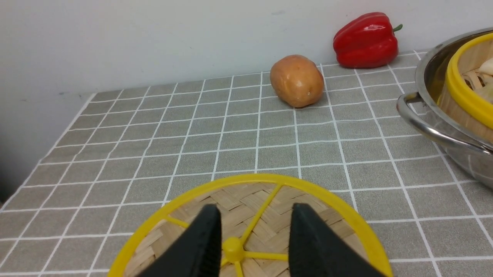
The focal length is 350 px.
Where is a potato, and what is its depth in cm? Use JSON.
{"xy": [297, 78], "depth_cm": 42.5}
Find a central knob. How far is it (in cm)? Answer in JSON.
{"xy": [233, 249], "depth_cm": 25.0}
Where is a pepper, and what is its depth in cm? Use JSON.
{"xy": [365, 39], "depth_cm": 47.5}
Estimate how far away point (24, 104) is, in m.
0.606
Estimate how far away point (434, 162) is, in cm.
34.2
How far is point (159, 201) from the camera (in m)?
0.357
